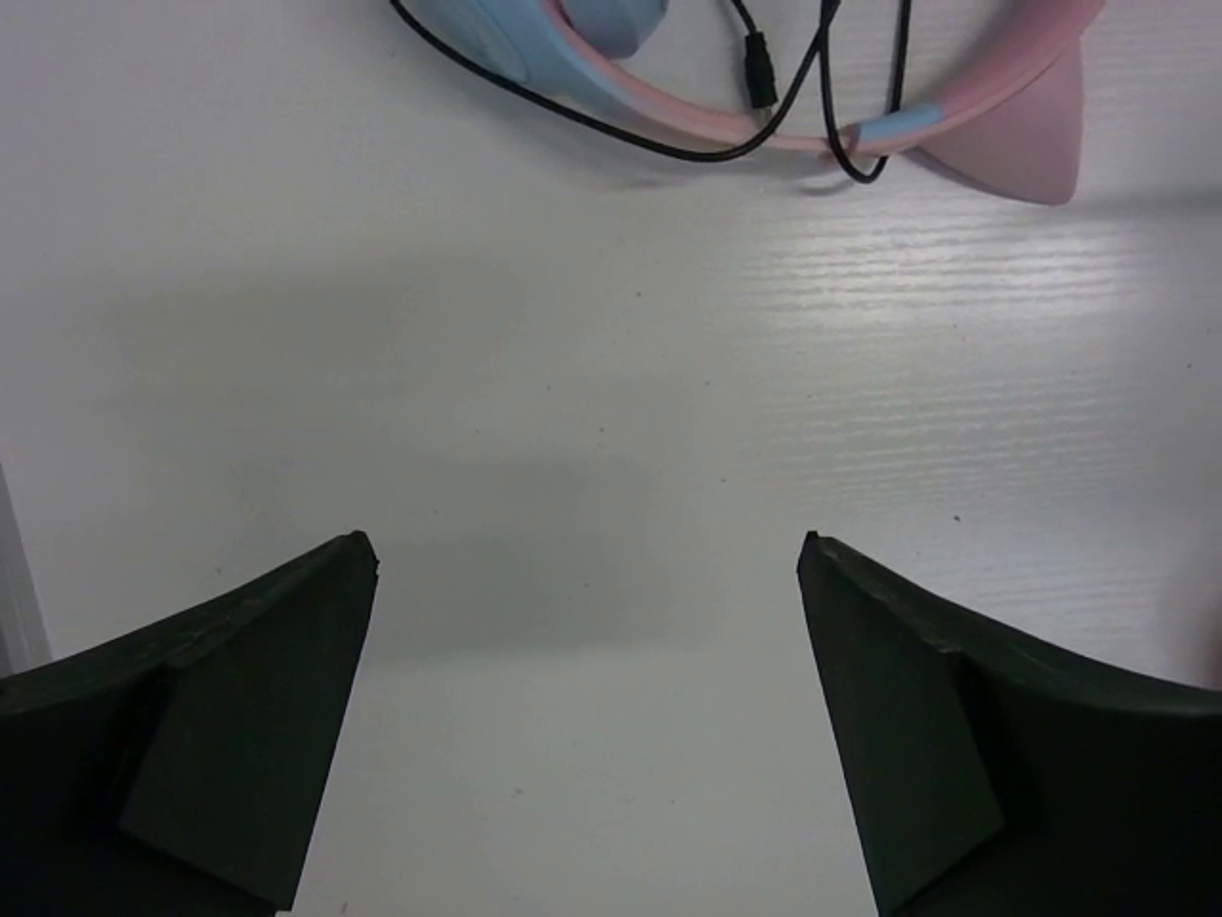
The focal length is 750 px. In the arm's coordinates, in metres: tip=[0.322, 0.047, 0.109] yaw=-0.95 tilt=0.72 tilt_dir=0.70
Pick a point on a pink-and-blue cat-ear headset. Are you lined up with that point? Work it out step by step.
Pink-and-blue cat-ear headset: pixel (1003, 123)
Spot straight below the gripper: (617, 468)
Error right in the image ≈ 0.109 m
Error up in the image ≈ 0.101 m
Image right, in the arm's axes = (cos(yaw), sin(yaw)) = (cos(-0.95), sin(-0.95)) = (0.582, -0.813)
Image up, in the arm's axes = (-sin(yaw), cos(yaw)) = (0.813, 0.582)
Move = error right × image right + error up × image up = 0.109 × (0.582, -0.813) + 0.101 × (0.813, 0.582) = (0.146, -0.030) m
New position = tip + move = (0.322, 0.047) + (0.146, -0.030) = (0.468, 0.017) m
Distance to move = √(0.146² + (-0.030)²) = 0.149 m
Lined up (within 0.02 m)? 0.149 ≥ 0.02, so no
